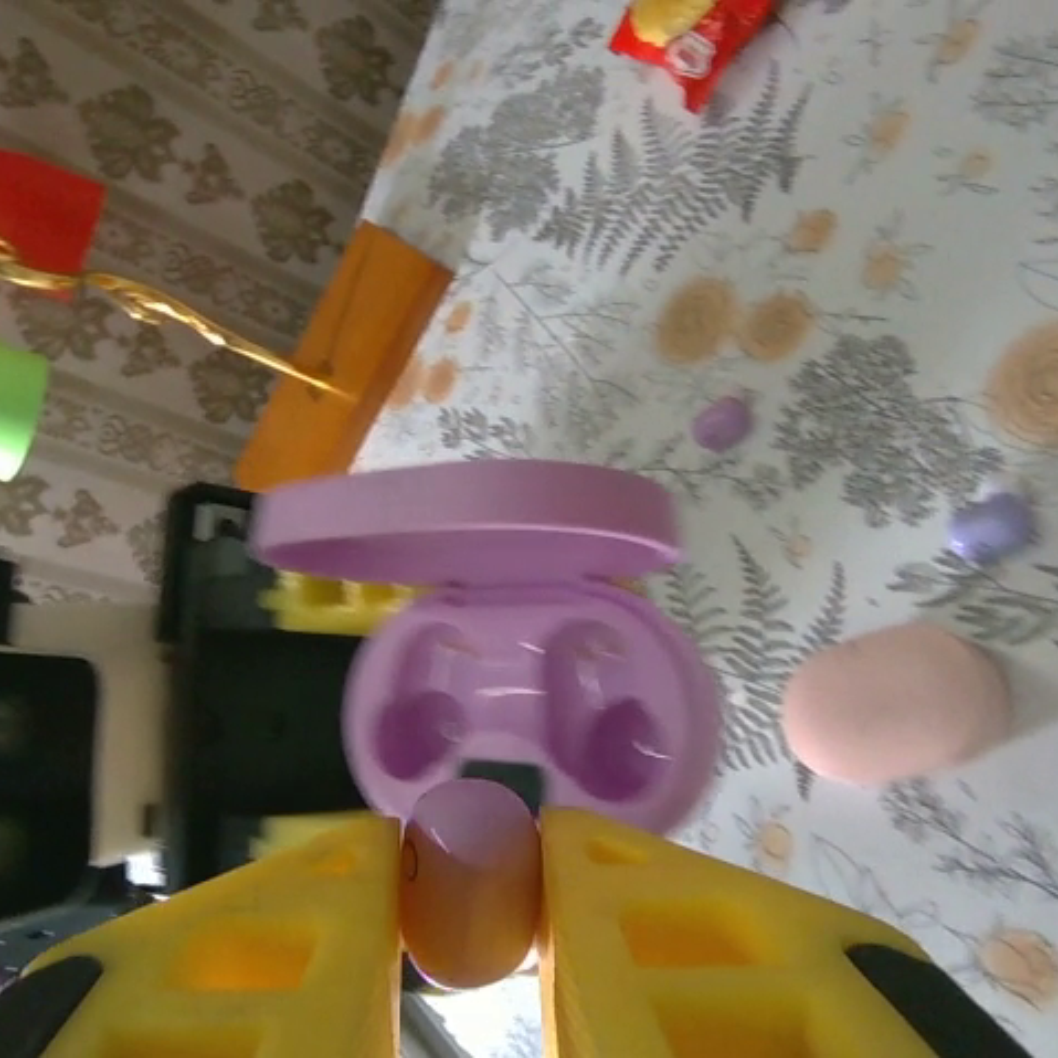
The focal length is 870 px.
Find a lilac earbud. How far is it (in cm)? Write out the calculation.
Location: (471, 882)
Endpoints: (470, 778), (470, 988)
Span in pixels = 988 - 778 = 210 px
True span: about 2.0 cm
Distance = focal length * true span / span in pixels = 870 * 2.0 / 210 = 8.3 cm
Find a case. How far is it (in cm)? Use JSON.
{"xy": [529, 701], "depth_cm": 12.4}
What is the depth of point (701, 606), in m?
0.328
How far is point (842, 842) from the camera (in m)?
0.265
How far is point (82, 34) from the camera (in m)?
0.595
